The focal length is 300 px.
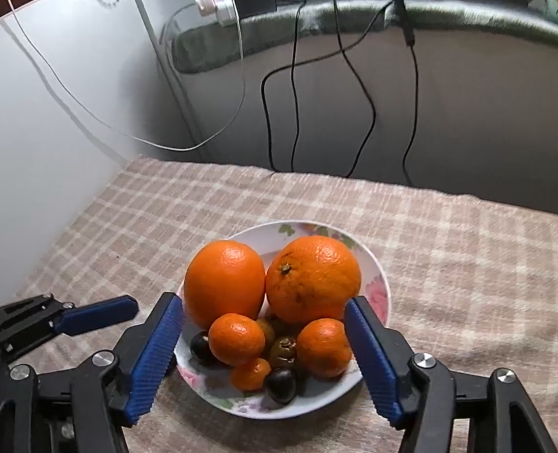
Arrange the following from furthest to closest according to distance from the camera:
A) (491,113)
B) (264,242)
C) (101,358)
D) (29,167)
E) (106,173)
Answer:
(106,173)
(29,167)
(491,113)
(264,242)
(101,358)

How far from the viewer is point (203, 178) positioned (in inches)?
16.98

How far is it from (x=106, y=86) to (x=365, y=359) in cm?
58.6

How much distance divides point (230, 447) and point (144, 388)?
152mm

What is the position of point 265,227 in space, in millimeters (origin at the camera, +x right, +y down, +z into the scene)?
(-12, 1, 287)

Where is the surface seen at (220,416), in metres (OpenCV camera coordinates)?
(-0.042, 0.145, 0.194)

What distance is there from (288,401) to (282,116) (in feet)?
1.473

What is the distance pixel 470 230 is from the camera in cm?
26.3

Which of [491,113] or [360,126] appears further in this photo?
[360,126]

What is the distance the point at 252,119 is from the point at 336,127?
0.165 m

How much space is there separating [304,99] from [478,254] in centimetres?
35.0

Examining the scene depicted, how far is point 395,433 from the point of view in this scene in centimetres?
15.9

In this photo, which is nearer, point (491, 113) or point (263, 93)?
point (491, 113)

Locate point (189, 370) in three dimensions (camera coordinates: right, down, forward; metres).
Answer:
(-0.065, 0.108, 0.199)

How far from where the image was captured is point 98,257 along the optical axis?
0.360 metres

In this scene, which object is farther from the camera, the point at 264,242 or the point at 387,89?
the point at 387,89

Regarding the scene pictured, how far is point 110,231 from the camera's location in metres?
0.398

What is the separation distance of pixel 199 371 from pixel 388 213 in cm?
23.9

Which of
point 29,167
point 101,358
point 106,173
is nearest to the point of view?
point 101,358

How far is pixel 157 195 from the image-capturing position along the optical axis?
0.433m

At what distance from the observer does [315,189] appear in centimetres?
36.2

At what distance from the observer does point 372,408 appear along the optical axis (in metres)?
0.178

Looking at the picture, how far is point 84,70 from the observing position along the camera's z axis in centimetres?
40.1
